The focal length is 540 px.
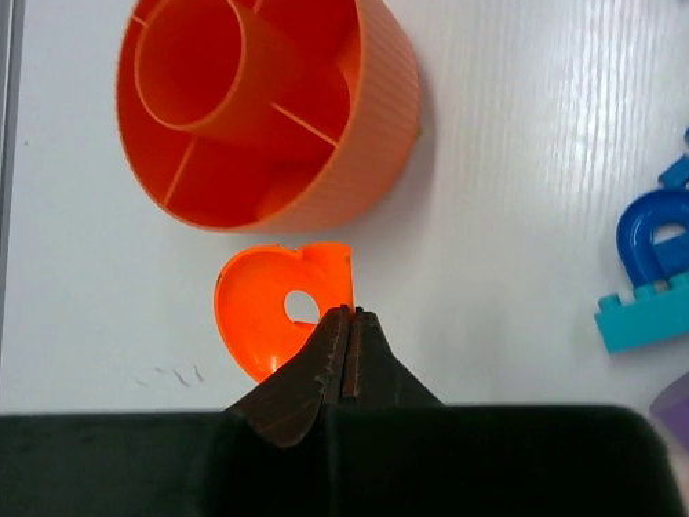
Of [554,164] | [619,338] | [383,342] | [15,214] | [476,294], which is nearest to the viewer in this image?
[383,342]

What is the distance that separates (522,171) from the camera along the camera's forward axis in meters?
0.283

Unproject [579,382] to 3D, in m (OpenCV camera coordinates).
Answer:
(0.121, 0.064, 0.270)

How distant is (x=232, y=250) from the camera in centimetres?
37.7

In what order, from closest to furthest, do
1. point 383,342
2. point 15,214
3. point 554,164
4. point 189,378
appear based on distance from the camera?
point 383,342 → point 554,164 → point 189,378 → point 15,214

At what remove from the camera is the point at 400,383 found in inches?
3.66

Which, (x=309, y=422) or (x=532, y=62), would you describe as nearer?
(x=309, y=422)

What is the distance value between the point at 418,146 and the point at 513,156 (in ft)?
0.182

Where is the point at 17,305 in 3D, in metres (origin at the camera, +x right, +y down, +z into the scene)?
(-0.289, 0.041, 0.492)

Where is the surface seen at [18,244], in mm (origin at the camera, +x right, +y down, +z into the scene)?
(-287, -12, 490)

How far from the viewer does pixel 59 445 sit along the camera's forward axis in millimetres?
34

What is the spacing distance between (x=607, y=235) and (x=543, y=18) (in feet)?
0.389

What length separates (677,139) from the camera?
0.248 m

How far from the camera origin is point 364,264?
32.8 centimetres

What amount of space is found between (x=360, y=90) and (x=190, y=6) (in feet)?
0.298

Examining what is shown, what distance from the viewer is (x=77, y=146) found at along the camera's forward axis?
452 mm

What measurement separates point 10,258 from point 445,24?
42.5cm

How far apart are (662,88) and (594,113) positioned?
32 millimetres

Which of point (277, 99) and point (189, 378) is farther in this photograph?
point (189, 378)

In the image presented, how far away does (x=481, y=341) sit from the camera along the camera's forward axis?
11.60 inches

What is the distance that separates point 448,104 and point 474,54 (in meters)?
0.030

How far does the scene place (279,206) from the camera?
0.326 m

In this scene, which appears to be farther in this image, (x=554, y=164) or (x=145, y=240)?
(x=145, y=240)
